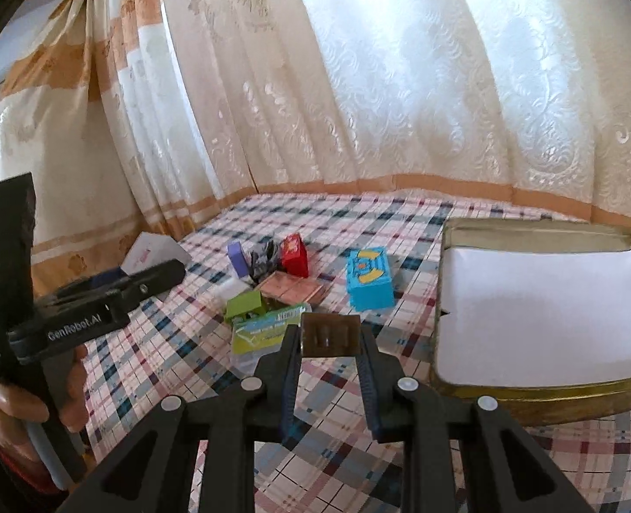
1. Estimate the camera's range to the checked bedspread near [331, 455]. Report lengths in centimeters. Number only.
14.0
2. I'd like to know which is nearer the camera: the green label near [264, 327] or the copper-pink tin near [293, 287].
green label
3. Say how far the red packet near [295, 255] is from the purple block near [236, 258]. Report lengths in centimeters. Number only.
9.1
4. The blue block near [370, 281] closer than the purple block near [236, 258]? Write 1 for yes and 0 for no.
1
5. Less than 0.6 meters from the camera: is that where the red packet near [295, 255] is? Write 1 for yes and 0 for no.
1
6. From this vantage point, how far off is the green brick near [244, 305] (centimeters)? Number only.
25.7
